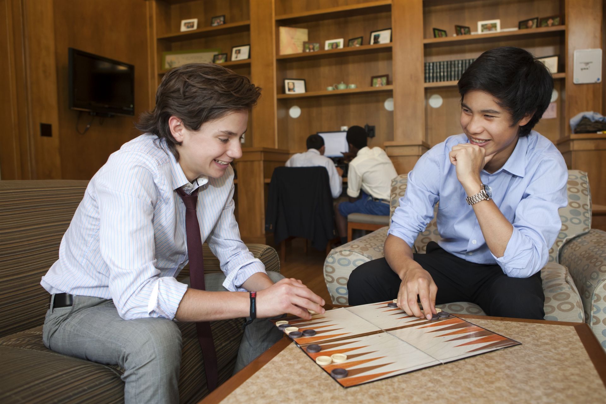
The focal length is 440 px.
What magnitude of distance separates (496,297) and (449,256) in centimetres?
29

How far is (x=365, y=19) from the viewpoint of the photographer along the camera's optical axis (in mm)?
4781

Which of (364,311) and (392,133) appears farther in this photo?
(392,133)

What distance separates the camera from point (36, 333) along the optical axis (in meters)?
1.19

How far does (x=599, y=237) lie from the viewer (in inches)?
63.2

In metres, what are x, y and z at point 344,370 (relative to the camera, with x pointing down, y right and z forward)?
(0.28, 0.07, 0.72)

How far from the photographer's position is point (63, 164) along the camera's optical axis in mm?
4316

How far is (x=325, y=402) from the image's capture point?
64cm

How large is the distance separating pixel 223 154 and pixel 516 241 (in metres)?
0.81

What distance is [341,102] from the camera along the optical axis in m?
4.98

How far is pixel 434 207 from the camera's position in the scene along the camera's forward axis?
187 cm

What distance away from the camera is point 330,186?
3.92 metres

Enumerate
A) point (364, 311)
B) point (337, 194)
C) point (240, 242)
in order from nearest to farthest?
1. point (364, 311)
2. point (240, 242)
3. point (337, 194)

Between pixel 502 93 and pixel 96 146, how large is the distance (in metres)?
4.43

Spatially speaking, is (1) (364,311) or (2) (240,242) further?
(2) (240,242)

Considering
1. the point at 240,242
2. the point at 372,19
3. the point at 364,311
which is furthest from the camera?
the point at 372,19

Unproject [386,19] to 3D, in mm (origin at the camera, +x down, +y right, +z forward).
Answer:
(-1973, 897, 4715)

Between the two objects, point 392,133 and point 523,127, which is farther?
point 392,133

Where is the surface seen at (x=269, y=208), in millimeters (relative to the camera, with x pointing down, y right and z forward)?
(53, -291, 3779)

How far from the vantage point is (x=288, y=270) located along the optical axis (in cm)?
354

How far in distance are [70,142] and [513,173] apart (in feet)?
14.0

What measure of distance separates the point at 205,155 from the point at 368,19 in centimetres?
422

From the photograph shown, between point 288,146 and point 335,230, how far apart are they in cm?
154
